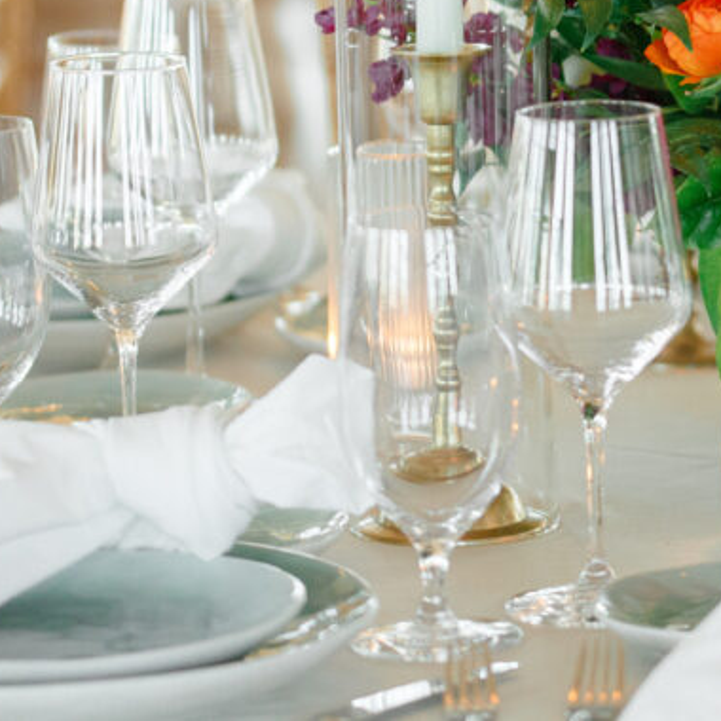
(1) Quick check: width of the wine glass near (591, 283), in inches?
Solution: 2.8 inches
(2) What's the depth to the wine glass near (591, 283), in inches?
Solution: 59.0 inches
